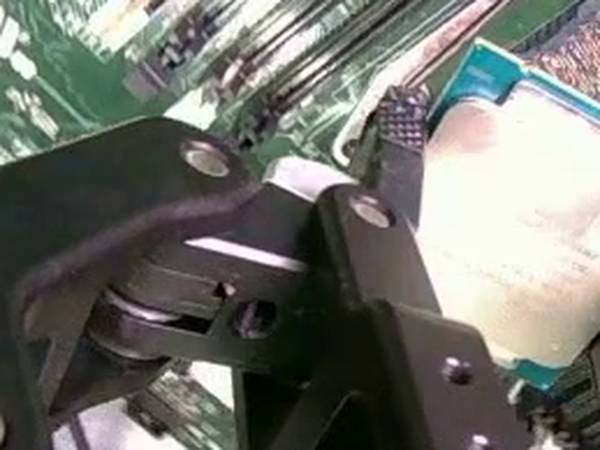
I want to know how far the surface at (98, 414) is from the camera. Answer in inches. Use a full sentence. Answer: The z-distance from the camera to the surface at (98, 414) is 10.7 inches.
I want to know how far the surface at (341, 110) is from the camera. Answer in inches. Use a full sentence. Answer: The z-distance from the camera to the surface at (341, 110) is 7.6 inches.
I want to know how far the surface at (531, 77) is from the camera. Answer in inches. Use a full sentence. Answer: The z-distance from the camera to the surface at (531, 77) is 5.2 inches.
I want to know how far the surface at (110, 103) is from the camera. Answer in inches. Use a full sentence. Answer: The z-distance from the camera to the surface at (110, 103) is 8.0 inches.
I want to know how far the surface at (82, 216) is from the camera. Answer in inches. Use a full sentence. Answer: The z-distance from the camera to the surface at (82, 216) is 3.6 inches.
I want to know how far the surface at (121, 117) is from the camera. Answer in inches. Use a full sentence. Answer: The z-distance from the camera to the surface at (121, 117) is 8.1 inches.
